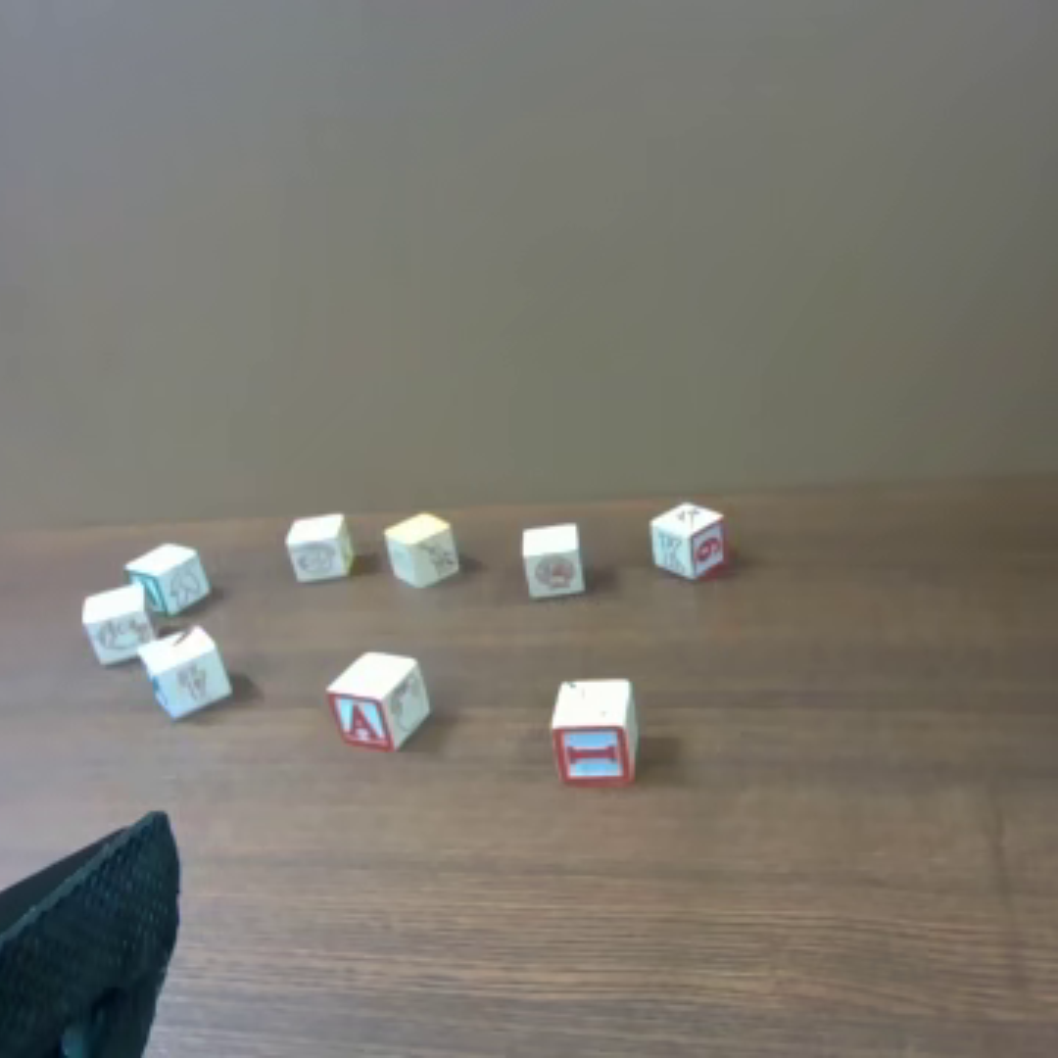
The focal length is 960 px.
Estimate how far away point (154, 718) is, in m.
0.46
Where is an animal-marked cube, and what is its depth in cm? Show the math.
Location: (374, 695)
Edges: (343, 737), (416, 664)
Size in the image = √((416 − 343)² + (737 − 664)²) = 103 px
Real size ≈ 4.6 cm
Distance from the camera = focal length × real size ÷ size in the image = 960 × 4.6 ÷ 103 = 42.9 cm
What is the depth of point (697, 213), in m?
0.55
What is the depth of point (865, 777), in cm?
36.8
